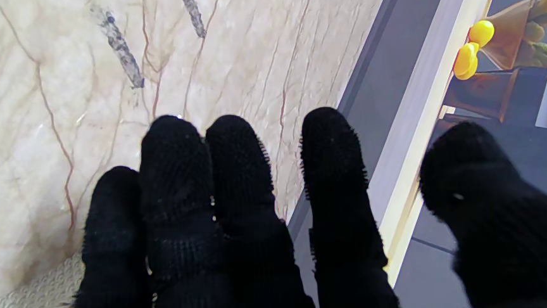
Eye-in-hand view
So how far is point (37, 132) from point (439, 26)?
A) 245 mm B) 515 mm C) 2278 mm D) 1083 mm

B

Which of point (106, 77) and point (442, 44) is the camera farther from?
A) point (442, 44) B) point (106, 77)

A

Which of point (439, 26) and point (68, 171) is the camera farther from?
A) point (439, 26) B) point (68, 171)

A

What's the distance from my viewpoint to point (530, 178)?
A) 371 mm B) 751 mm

A

